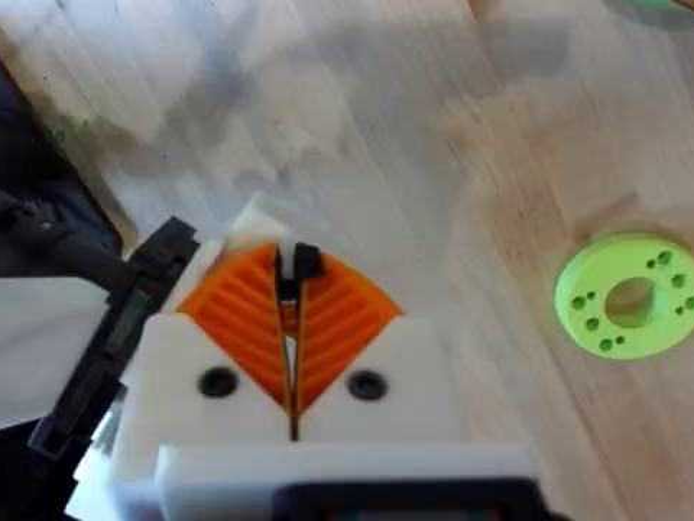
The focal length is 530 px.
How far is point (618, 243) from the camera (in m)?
0.345
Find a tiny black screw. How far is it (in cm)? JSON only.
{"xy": [219, 382], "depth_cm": 12.6}
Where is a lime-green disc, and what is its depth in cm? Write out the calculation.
Position in the image: (632, 282)
Endpoints: (631, 233), (631, 359)
Span in the image = 359 − 233 = 126 px
Real span ≈ 8.6 cm
Depth = focal length × real span / span in the image = 530 × 8.6 / 126 = 36.2 cm
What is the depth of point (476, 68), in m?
0.342
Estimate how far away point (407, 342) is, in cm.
13.8
